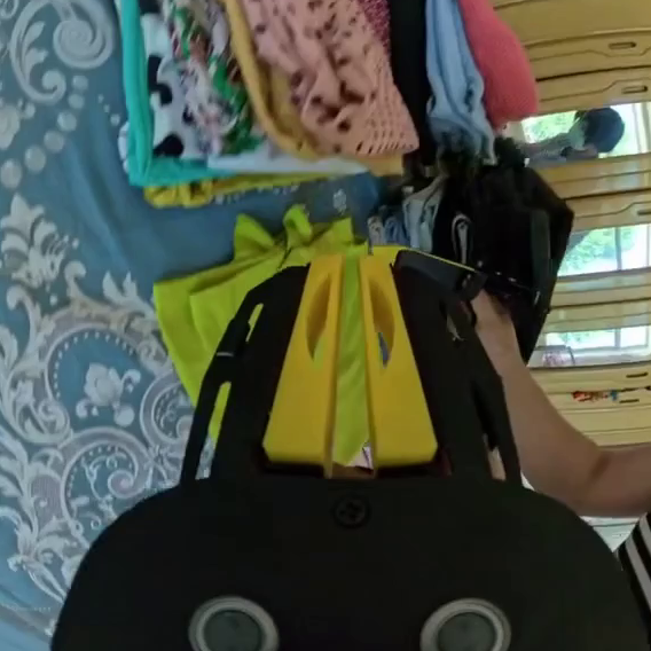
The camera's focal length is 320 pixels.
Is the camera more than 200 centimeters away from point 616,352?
No

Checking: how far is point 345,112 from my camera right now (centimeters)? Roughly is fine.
16 centimeters

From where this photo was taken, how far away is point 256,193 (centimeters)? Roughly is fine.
40 centimeters

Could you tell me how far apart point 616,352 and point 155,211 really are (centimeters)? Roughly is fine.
155 centimeters

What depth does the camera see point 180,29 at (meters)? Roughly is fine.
0.14 meters

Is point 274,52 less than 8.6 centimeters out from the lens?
No

